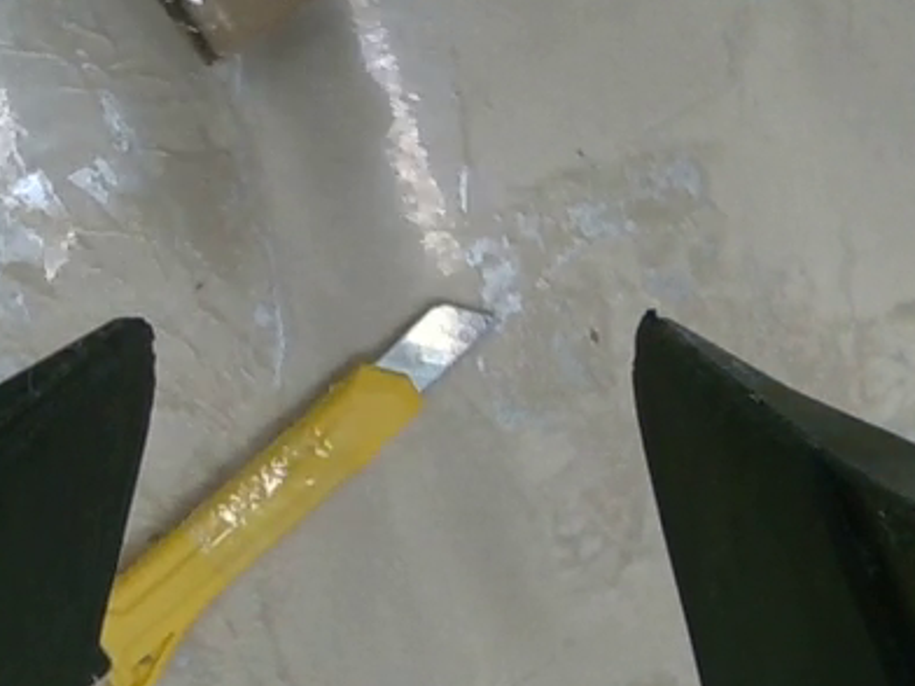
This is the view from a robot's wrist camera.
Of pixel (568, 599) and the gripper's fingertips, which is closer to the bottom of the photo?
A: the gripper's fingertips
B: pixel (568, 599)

B

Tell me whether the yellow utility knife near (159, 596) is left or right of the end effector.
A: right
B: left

B

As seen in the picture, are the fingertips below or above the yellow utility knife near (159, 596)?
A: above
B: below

A

